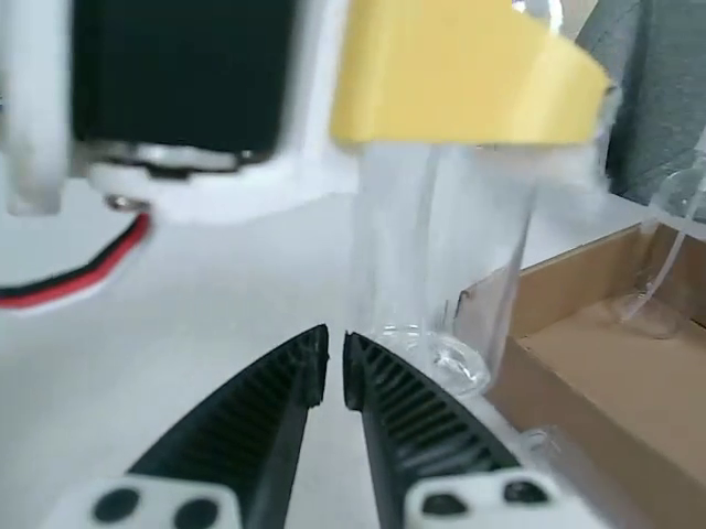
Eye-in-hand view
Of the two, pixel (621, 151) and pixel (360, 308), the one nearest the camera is pixel (360, 308).
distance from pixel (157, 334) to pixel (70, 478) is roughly 9.1 centimetres
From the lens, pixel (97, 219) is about 37.8 centimetres away.
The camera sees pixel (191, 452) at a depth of 8.6 centimetres.
